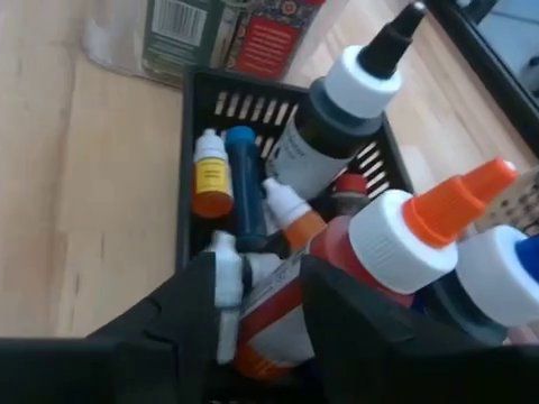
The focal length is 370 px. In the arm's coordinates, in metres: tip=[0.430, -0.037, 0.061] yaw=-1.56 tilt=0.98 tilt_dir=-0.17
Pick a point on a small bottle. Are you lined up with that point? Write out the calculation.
Small bottle: pixel (233, 294)
Going straight down, the gripper lands at: (240, 297)
Gap right in the picture ≈ -0.003 m
Gap up in the picture ≈ 0.001 m
Picture right, in the arm's axes = (cos(yaw), sin(yaw)) = (cos(-1.56), sin(-1.56)) = (0.011, -1.000)
Picture up, in the arm's axes = (-sin(yaw), cos(yaw)) = (1.000, 0.011)
Move = gap right × picture right + gap up × picture up = -0.003 × (0.011, -1.000) + 0.001 × (1.000, 0.011) = (0.001, 0.003) m
Goal = tip + move = (0.430, -0.037) + (0.001, 0.003) = (0.431, -0.034) m
Length of the move = √(0.001² + 0.003²) = 0.003 m
Lined up (within 0.02 m)? 0.003 < 0.02, so yes
